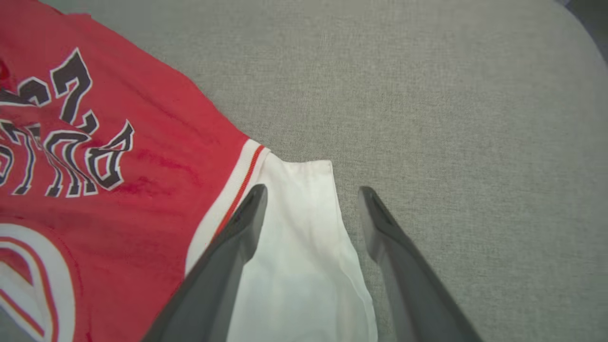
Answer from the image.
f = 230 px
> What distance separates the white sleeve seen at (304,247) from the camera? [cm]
14.5 cm
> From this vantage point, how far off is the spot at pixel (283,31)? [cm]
22.5 cm
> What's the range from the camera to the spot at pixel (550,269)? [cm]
14.1 cm
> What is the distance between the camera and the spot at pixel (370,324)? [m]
0.132 m
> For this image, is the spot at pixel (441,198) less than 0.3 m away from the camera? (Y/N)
Y
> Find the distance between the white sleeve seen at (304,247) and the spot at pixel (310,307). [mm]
33 mm
